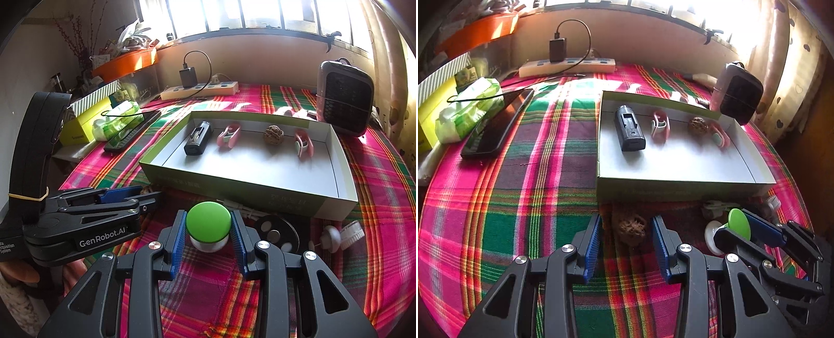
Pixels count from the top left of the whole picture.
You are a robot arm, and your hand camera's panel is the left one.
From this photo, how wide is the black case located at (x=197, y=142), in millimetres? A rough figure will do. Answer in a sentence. I'd estimate 29 millimeters.
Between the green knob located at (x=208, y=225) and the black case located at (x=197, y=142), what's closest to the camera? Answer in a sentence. The closer one is the green knob.
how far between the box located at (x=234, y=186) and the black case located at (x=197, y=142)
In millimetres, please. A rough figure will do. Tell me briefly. Estimated: 101 millimeters.
